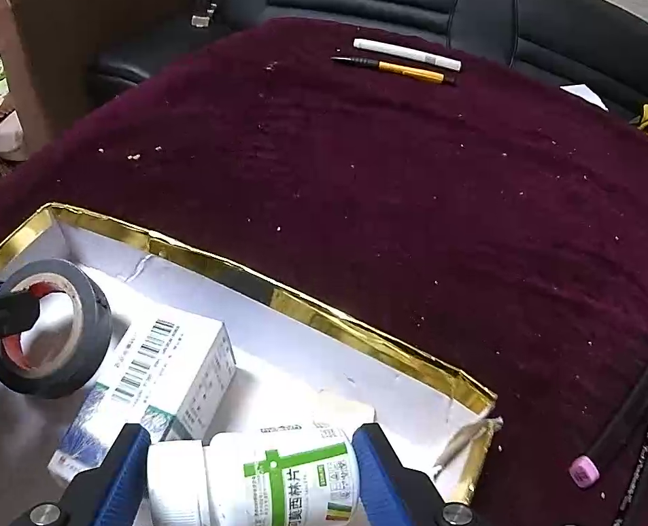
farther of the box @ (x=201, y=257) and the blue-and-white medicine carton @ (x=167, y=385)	The box.
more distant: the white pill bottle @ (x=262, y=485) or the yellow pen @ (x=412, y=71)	The yellow pen.
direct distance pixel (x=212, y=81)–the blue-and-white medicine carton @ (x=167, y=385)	32.3 cm.
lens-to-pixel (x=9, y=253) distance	16.6 cm.
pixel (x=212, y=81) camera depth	36.3 cm.
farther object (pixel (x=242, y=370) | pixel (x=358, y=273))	Pixel (x=358, y=273).
